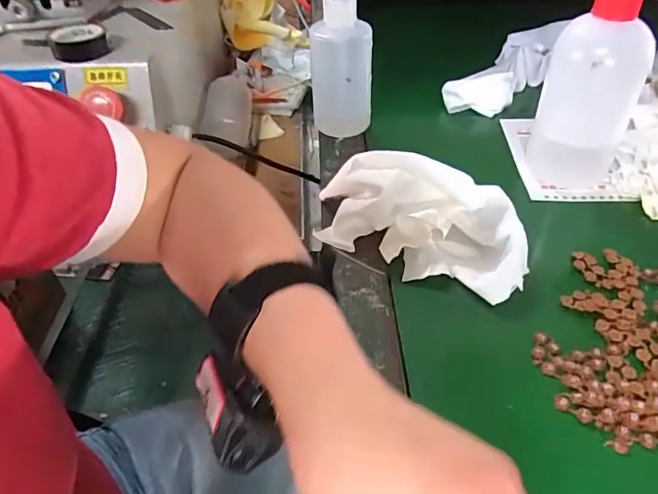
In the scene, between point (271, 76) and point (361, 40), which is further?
point (271, 76)

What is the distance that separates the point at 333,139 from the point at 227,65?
397 millimetres

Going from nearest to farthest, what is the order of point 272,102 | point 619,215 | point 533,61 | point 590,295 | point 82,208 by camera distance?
point 82,208 < point 590,295 < point 619,215 < point 533,61 < point 272,102

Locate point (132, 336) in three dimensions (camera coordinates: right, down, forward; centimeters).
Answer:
(-51.1, 23.3, 130.5)

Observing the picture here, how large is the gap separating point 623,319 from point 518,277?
0.248 ft

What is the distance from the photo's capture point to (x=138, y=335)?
1.306 meters

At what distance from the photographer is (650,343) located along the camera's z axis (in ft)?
1.056

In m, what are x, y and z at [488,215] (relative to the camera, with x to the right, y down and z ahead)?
(0.139, -0.027, 0.419)

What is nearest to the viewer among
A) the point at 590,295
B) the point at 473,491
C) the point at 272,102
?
the point at 473,491

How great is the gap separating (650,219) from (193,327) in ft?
3.584

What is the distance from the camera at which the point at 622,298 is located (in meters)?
0.350

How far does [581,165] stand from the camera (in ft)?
1.577

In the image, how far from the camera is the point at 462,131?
0.598 meters

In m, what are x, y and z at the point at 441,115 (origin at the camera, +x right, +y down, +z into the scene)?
(0.140, -0.164, 0.605)

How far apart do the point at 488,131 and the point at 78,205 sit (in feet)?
1.546

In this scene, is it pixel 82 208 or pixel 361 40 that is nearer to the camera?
pixel 82 208

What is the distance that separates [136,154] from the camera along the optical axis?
0.935 feet

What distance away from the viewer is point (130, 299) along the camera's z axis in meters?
1.378

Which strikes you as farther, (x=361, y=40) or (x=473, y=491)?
(x=361, y=40)

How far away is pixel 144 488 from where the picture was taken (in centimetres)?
42.7

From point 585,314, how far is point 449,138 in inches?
12.62

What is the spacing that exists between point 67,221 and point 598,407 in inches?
12.46

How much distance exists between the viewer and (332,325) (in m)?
0.217
